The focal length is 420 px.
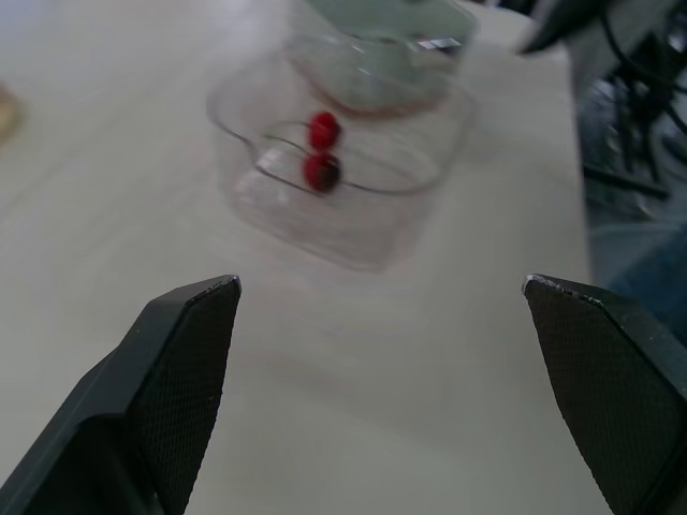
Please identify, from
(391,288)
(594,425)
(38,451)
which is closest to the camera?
(38,451)

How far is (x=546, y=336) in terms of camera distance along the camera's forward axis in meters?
0.093

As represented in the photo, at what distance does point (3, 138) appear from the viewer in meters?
0.321

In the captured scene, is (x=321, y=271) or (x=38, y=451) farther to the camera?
(x=321, y=271)

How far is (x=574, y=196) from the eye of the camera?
0.366 m

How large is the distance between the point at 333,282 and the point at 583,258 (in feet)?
0.628

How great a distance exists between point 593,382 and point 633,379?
0.036 feet

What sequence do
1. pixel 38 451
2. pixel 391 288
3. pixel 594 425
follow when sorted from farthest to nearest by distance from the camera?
pixel 391 288 → pixel 594 425 → pixel 38 451

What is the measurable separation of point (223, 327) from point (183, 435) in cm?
2.4

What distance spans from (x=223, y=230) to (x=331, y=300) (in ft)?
0.302

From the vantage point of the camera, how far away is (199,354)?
0.073m

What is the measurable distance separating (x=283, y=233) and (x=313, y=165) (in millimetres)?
58

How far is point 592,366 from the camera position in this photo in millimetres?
75

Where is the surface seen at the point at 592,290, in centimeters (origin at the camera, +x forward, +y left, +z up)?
(8.1, -4.7, -0.6)

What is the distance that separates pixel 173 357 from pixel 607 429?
0.236 ft

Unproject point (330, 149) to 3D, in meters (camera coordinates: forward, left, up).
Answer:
(0.334, 0.013, 0.087)

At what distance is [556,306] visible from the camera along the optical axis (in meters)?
0.088

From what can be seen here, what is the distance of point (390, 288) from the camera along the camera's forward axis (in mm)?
280

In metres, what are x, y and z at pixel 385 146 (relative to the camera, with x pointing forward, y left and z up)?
(0.371, -0.034, 0.100)

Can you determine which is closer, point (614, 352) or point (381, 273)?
point (614, 352)

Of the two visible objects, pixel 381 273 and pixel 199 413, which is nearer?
pixel 199 413

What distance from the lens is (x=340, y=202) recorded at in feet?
1.066

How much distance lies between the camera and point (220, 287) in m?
0.087
